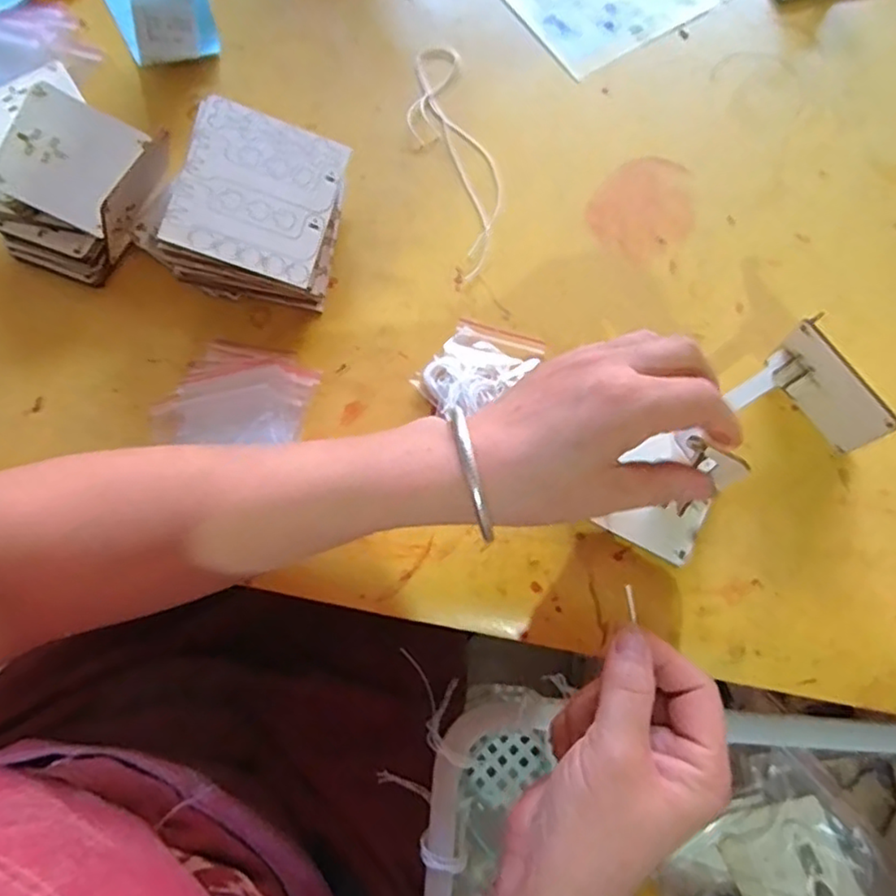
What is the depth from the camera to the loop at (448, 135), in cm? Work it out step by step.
Edge pixels: (420, 51), (485, 260)
Actual span parallel to the image plane ≈ 15.8 cm
Apparent span = √((485 − 420)² + (260 − 51)²) = 219 px
Focal length ≈ 650 px
Distance from the camera = focal length × actual span / apparent span = 650 × 15.8 / 219 = 46.9 cm
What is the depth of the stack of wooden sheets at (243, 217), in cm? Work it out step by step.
Edge pixels: (142, 214), (327, 287)
Actual span parallel to the image plane ≈ 12.7 cm
Apparent span = √((327 − 142)² + (287 − 214)²) = 199 px
Distance from the camera = focal length × actual span / apparent span = 650 × 12.7 / 199 = 41.5 cm
